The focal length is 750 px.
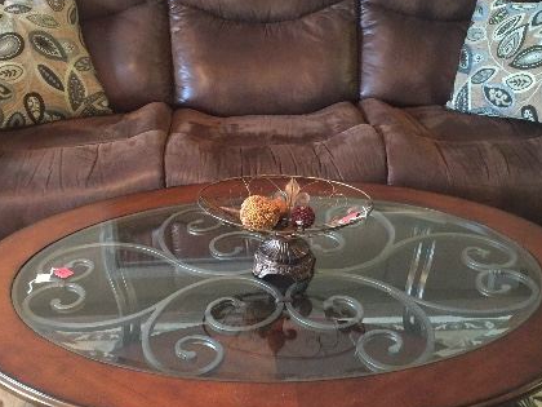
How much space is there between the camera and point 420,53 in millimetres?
2384

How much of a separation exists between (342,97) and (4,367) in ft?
5.22

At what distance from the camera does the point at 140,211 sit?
1.57 metres

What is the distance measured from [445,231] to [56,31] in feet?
4.37

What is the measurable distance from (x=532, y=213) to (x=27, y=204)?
127 centimetres

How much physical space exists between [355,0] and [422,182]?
82 centimetres

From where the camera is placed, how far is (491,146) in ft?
6.52

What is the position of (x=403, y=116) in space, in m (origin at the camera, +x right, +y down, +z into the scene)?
(0.39, -0.25, 2.19)

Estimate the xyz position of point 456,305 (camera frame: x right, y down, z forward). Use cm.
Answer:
(30, 17, 122)

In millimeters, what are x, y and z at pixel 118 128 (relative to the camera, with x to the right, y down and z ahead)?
(-434, -212, 2131)

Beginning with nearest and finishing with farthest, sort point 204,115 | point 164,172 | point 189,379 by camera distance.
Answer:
point 189,379 < point 164,172 < point 204,115

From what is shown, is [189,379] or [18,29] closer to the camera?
[189,379]

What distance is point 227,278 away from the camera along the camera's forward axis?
4.32 ft

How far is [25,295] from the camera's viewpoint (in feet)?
4.10

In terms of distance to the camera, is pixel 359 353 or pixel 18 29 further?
pixel 18 29

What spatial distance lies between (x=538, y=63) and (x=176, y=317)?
56.8 inches

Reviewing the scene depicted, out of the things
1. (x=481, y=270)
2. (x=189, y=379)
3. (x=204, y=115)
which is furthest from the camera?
(x=204, y=115)

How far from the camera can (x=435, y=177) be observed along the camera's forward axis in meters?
1.90

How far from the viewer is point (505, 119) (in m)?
2.21

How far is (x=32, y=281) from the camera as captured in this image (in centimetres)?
130

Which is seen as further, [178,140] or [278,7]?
[278,7]

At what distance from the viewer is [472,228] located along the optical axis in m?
1.50

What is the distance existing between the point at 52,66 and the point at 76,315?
1.18 meters
